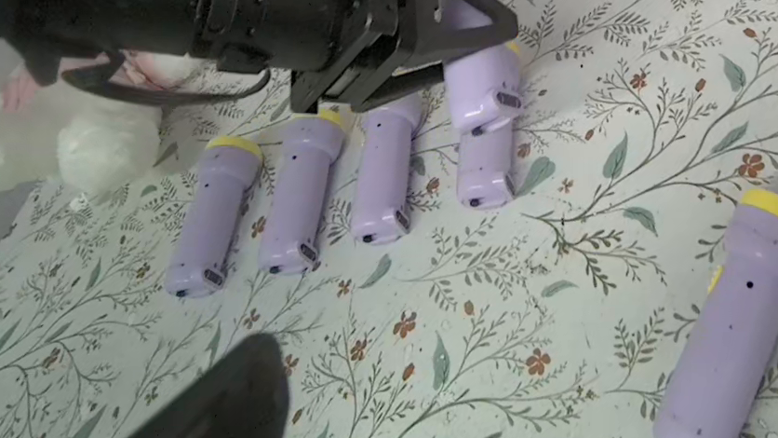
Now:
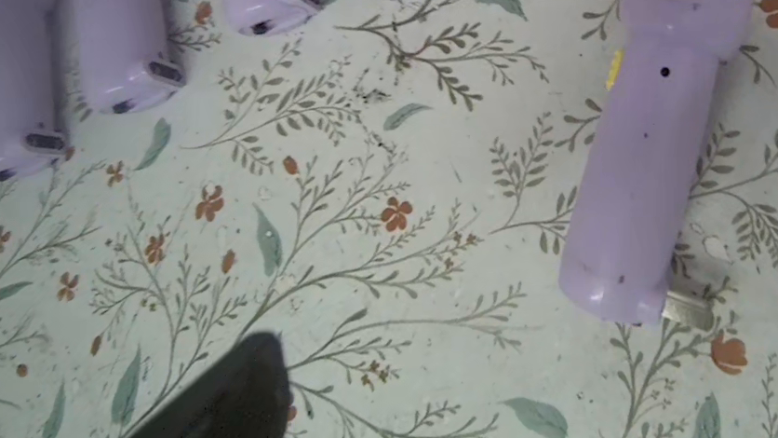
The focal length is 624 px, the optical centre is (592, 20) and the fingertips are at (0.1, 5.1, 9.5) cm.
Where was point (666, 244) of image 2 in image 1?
[736, 425]
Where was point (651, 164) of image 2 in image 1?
[732, 351]
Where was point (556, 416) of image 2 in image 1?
out of view
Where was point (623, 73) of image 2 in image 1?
[720, 282]
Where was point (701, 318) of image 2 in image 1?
out of view
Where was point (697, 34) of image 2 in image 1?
[777, 264]
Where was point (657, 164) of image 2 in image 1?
[736, 353]
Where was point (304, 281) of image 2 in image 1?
[460, 400]
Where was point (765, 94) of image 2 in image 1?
out of view
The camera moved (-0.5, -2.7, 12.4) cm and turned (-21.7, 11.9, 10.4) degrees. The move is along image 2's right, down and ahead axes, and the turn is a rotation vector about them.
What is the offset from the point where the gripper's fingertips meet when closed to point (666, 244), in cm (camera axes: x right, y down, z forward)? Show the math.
Same point in image 1: (736, 425)
Lens distortion: small, but non-square pixels can throw off triangulation
Depth by eye ≈ 20.5 cm
Right of the camera ≈ 2.4 cm
Down from the camera ≈ 6.9 cm
Offset = (right, down, depth) − fingertips = (2.4, 6.9, 20.5) − (0.1, 5.1, 9.5) = (2.3, 1.8, 11.0) cm
Would the fingertips close on that exact spot? no
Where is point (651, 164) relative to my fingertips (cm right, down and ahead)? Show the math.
Same point in image 1: (732, 351)
Lens distortion: small, but non-square pixels can throw off triangulation
Depth by eye ≈ 20.4 cm
Right of the camera ≈ 1.9 cm
Down from the camera ≈ 4.4 cm
Offset = (right, down, depth) − fingertips = (1.9, 4.4, 20.4) − (0.1, 5.1, 9.5) = (1.8, -0.7, 10.9) cm
Would the fingertips close on that exact spot? no
